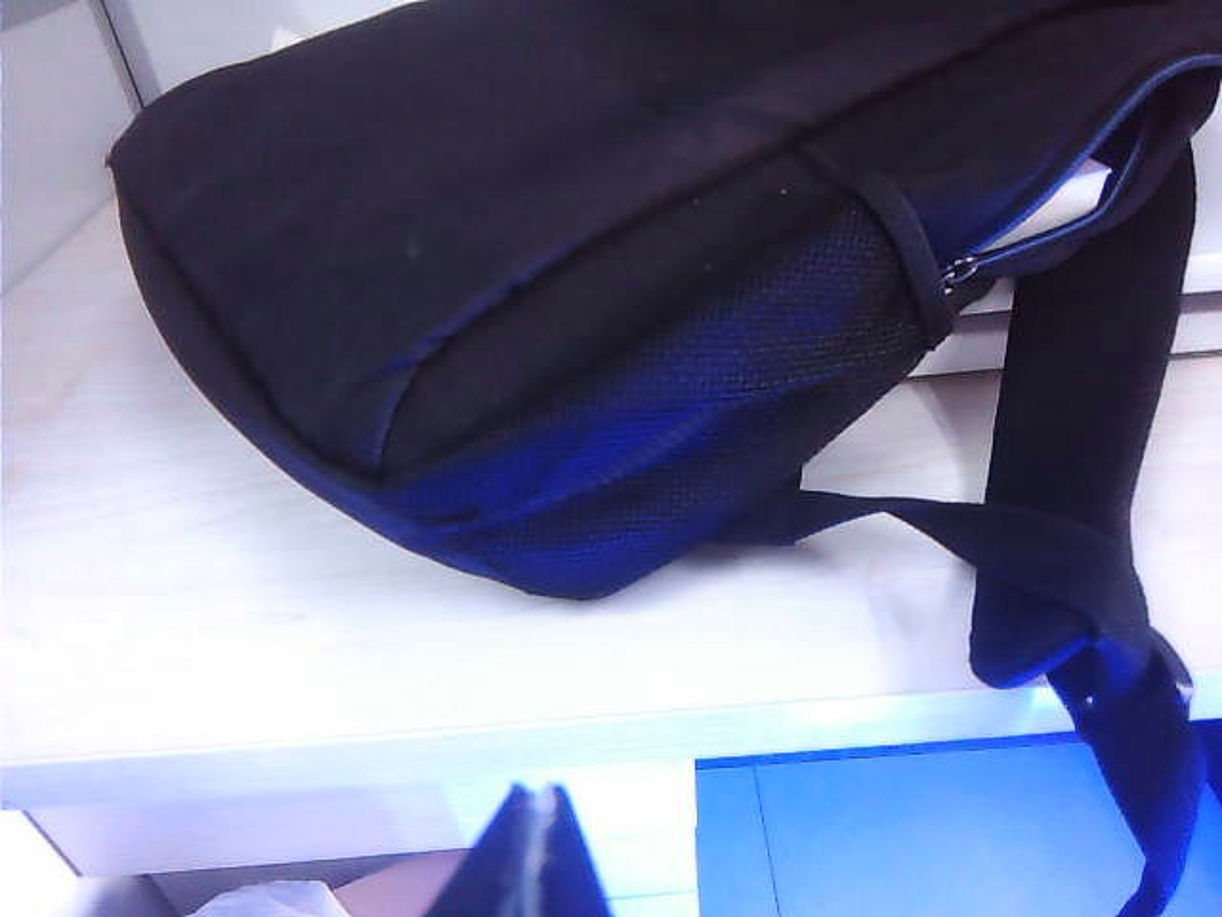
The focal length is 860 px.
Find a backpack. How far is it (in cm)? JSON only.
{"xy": [541, 277], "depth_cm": 24.5}
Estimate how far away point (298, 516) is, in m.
0.34
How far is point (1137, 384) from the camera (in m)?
0.30
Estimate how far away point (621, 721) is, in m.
0.26
